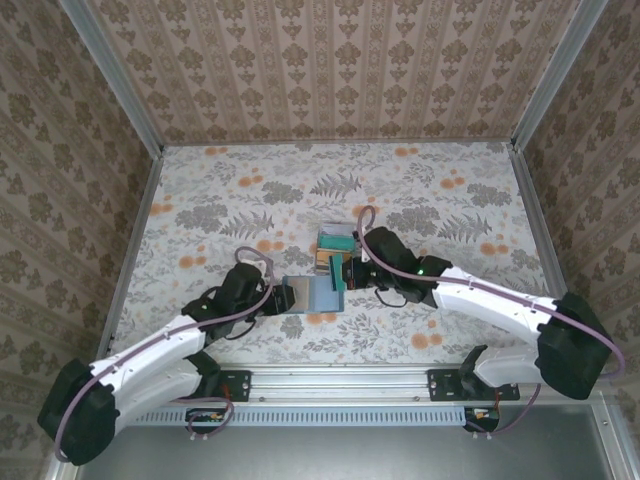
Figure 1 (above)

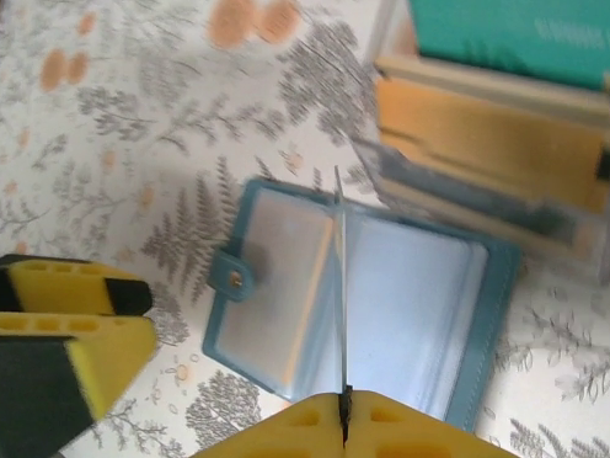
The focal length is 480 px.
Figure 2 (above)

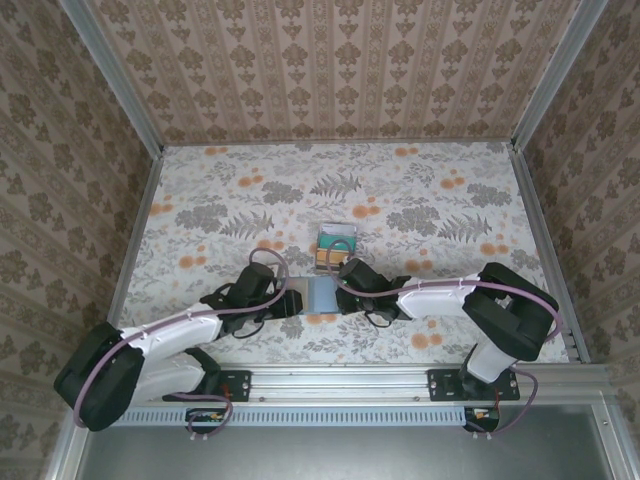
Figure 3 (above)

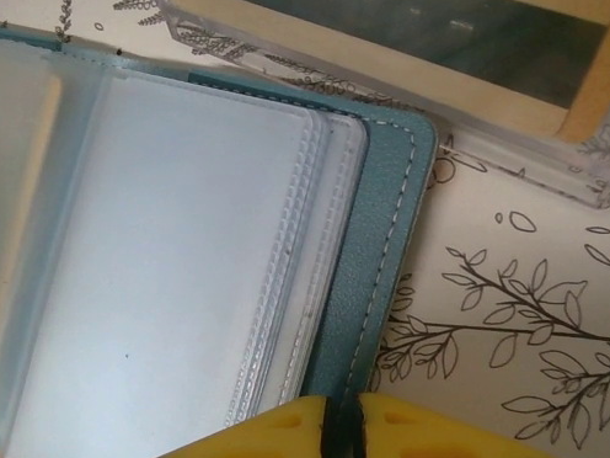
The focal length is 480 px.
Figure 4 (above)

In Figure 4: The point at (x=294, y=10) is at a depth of 90 mm.
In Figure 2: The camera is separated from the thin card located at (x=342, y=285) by 223 mm.
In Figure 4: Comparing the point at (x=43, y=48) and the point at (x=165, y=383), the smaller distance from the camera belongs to the point at (x=165, y=383).
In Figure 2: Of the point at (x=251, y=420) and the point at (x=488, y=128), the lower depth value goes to the point at (x=488, y=128).
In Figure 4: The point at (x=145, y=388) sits 101 mm from the camera.
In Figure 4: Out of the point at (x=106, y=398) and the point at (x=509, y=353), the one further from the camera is the point at (x=106, y=398).
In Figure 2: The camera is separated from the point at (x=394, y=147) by 200 mm.
